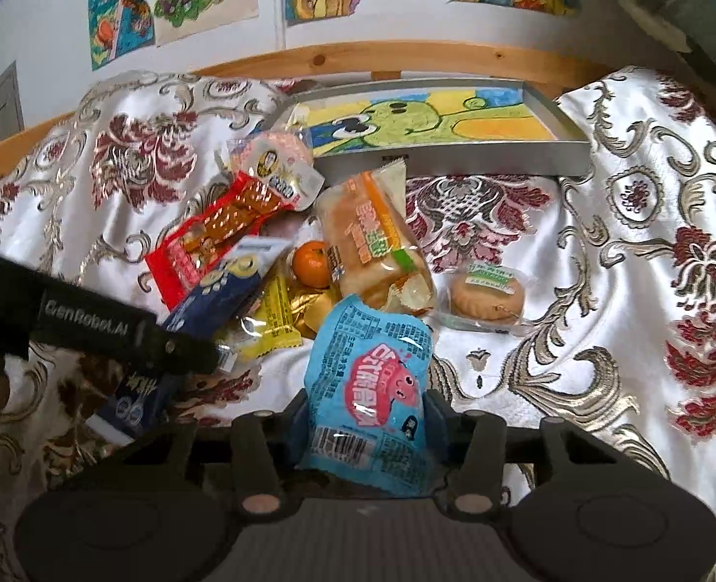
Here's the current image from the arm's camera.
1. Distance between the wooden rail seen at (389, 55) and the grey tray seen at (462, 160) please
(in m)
Roughly 0.322 m
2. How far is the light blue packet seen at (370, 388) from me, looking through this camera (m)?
Roughly 0.126 m
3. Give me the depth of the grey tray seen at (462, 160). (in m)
Roughly 0.293 m
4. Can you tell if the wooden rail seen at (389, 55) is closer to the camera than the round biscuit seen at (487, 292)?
No
